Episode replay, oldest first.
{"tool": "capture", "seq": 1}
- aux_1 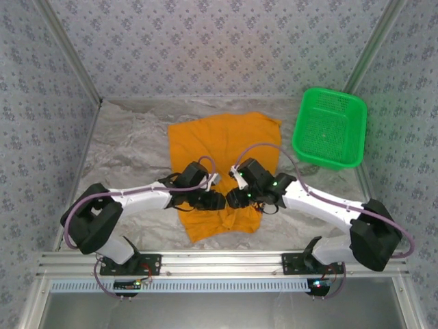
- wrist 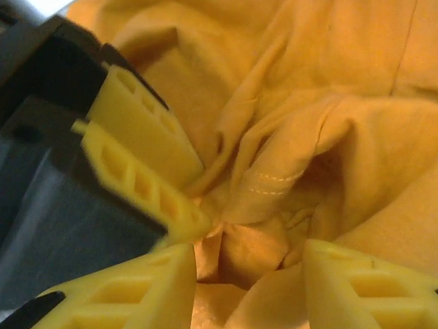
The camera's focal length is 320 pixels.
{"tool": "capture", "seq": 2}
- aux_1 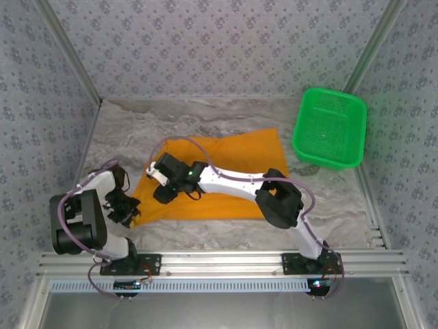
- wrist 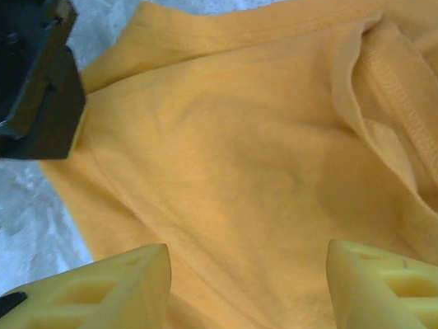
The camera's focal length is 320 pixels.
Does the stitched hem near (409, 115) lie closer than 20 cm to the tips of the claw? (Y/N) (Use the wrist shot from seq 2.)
Y
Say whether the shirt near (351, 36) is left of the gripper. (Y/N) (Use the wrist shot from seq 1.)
N
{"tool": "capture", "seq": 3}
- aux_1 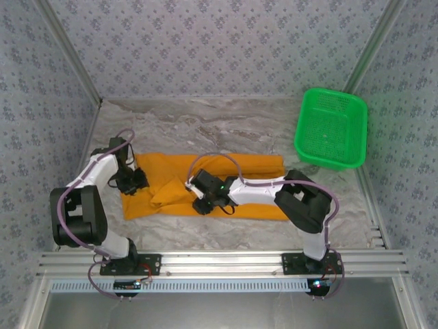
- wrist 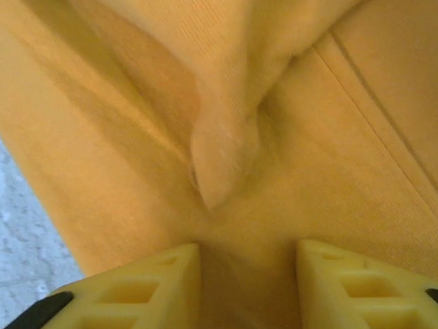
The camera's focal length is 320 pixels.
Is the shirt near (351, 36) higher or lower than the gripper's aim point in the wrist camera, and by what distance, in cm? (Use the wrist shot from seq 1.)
I'd say 5.2 cm up.
